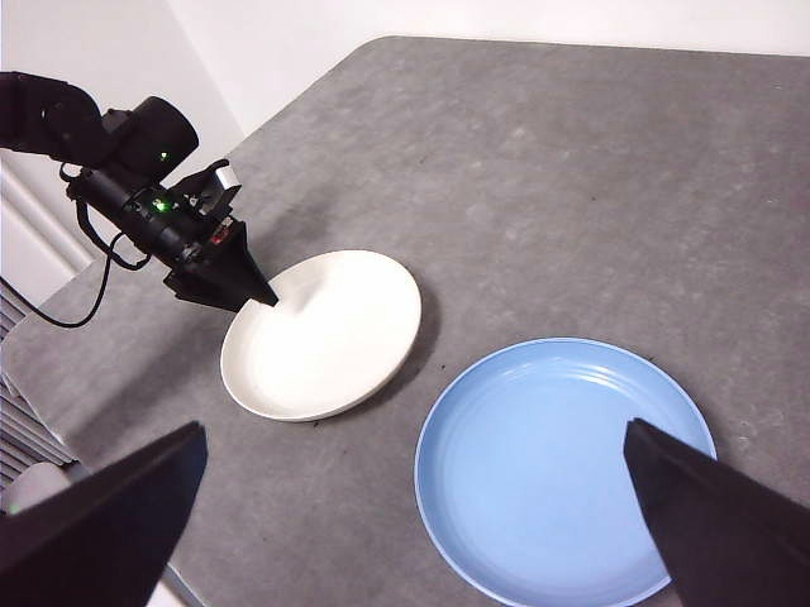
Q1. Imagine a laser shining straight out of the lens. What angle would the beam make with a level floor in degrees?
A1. 45

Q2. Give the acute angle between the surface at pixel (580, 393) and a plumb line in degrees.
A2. 79

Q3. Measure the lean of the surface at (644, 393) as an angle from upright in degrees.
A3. 54

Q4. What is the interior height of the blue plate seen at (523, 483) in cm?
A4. 2.4

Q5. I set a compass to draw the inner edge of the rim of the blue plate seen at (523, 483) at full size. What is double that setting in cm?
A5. 18.5

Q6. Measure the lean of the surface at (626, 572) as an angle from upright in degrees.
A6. 68

